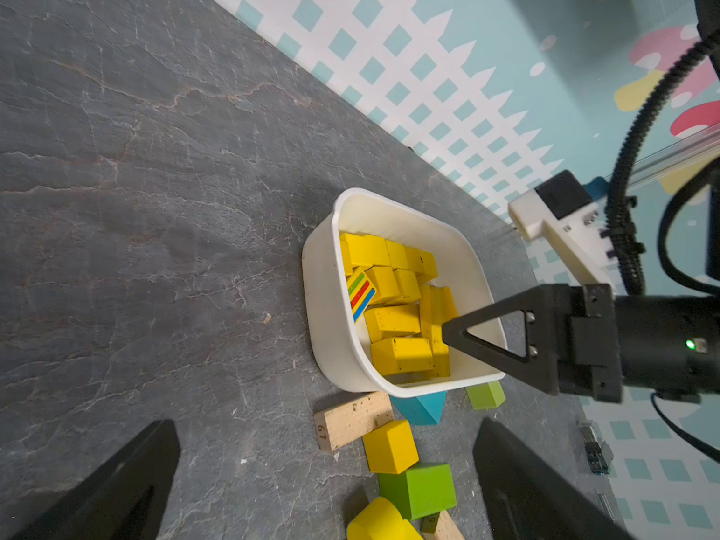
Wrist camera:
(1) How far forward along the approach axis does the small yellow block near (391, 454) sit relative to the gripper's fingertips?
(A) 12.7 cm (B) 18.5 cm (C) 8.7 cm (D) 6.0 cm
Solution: C
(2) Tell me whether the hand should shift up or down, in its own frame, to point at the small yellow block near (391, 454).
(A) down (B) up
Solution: A
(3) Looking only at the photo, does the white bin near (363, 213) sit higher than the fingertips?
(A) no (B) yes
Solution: B
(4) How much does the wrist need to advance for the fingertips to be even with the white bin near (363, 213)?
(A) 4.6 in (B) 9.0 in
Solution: B
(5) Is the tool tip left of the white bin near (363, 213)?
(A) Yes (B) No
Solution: A
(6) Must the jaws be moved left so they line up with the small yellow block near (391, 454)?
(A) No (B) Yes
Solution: A
